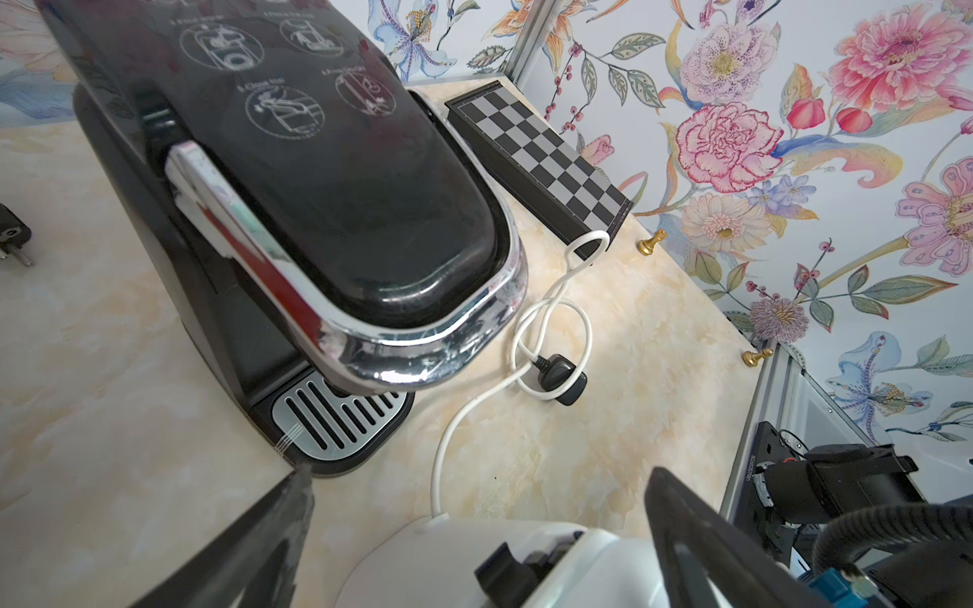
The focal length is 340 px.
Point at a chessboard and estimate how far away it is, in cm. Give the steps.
Location: (565, 191)
Endpoints: (462, 95), (615, 235)
Apparent size = √((615 - 462)² + (235 - 95)²) = 207 px
Real size ≈ 31.4 cm
Depth = focal length × real size / apparent size = 340 × 31.4 / 207 = 51.6 cm
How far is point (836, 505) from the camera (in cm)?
35.2
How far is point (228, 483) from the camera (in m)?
0.24
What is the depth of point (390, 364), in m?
0.10
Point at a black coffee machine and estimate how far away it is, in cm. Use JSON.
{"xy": [322, 220], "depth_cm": 10.0}
